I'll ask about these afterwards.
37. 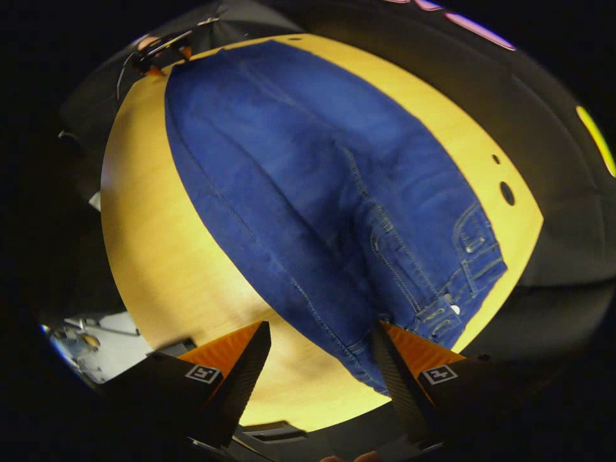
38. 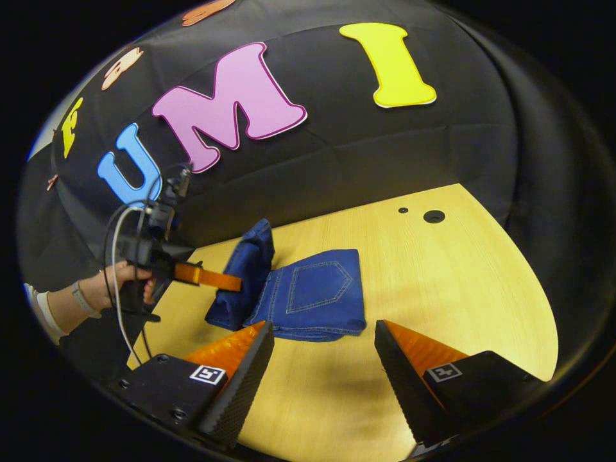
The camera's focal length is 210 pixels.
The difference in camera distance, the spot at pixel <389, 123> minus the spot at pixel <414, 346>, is 0.301 m.
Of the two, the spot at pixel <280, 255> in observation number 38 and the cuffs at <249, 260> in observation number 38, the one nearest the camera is the cuffs at <249, 260> in observation number 38.
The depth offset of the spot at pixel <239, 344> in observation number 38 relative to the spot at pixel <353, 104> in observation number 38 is -0.266 m.
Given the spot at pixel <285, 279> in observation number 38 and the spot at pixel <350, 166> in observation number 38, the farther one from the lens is the spot at pixel <350, 166> in observation number 38.
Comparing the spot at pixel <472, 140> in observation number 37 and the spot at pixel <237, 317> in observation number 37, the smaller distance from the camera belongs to the spot at pixel <237, 317> in observation number 37.
